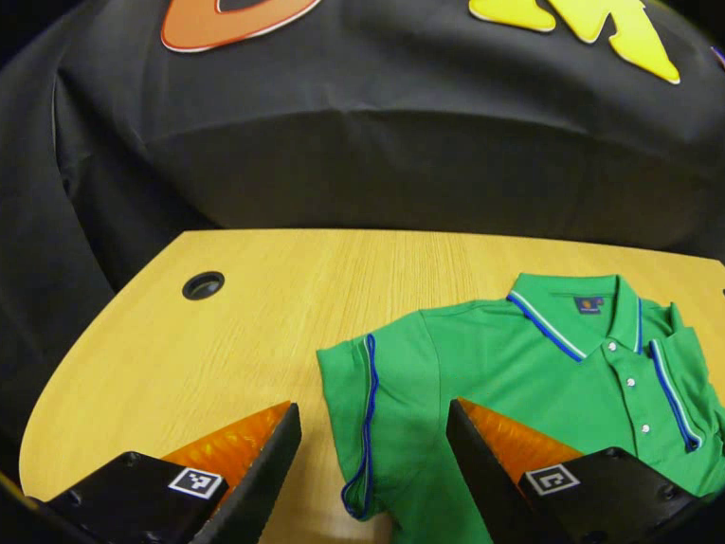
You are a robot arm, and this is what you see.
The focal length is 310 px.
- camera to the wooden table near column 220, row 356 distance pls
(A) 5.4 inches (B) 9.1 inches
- B
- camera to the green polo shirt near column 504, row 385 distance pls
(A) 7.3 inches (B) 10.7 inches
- A
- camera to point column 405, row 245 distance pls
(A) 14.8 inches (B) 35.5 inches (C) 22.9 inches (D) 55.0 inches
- A
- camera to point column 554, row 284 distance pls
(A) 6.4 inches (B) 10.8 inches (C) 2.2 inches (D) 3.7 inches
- B
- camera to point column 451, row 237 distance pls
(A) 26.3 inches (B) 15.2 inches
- B
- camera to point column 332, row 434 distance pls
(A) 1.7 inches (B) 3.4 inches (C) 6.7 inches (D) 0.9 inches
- C
